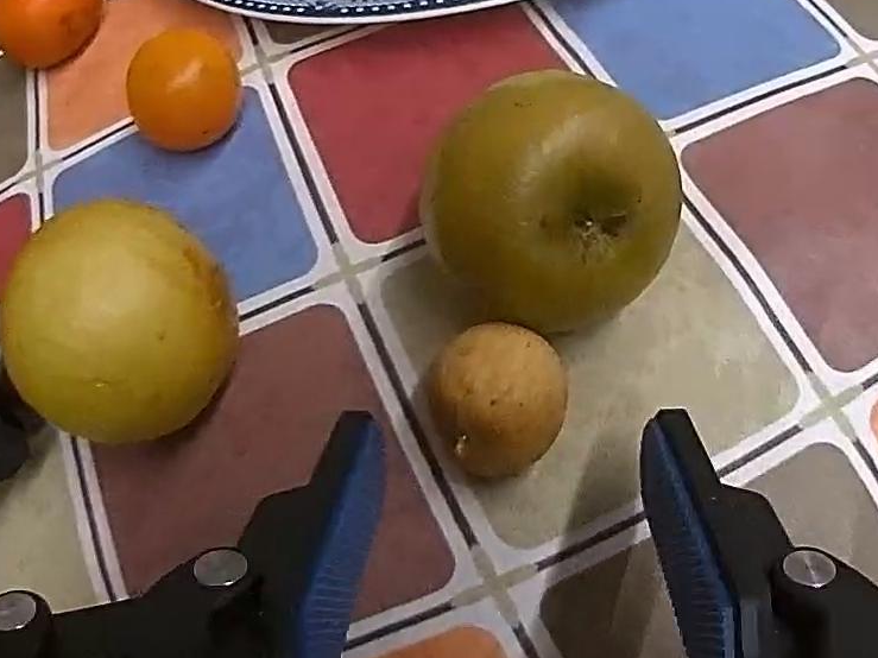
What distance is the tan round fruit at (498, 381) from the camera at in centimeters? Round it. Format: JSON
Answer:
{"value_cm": 12}
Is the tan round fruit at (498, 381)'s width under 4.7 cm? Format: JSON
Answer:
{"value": true}
